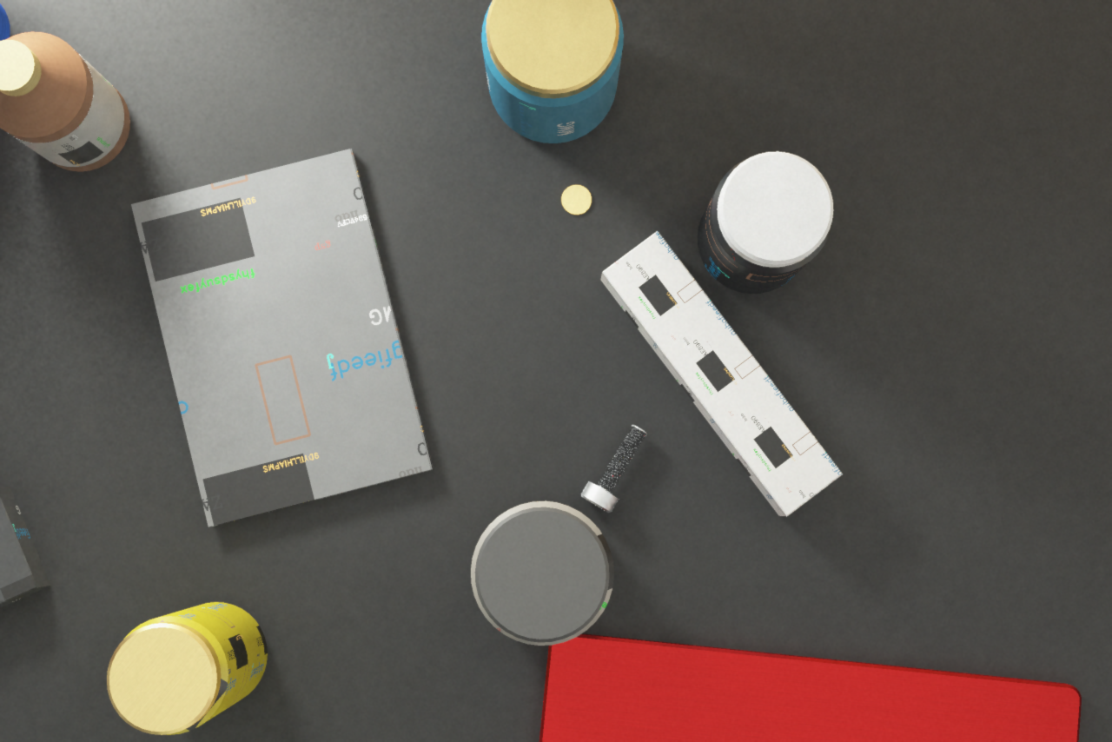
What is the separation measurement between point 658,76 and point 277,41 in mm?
256

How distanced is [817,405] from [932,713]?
0.211 metres

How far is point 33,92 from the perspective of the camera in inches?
36.83

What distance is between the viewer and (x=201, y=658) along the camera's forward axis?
884mm

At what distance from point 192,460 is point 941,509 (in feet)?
1.607

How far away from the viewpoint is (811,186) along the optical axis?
937 mm

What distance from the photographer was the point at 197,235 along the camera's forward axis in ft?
3.418

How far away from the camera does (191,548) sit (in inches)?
40.86

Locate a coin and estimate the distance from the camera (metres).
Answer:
[576,200], 1.055 metres

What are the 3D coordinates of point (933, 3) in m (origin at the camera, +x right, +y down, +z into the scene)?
(0.254, -0.247, 1.068)

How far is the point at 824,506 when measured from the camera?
104.1 cm

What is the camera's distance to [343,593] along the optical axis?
1036 mm

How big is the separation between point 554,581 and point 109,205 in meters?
0.407

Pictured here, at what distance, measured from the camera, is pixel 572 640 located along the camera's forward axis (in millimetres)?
1021

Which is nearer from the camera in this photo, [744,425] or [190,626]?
[190,626]

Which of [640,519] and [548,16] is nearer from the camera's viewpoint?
[548,16]

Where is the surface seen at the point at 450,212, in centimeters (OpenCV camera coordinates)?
(-7.0, -10.5, 105.6)

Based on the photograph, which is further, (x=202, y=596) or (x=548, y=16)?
(x=202, y=596)
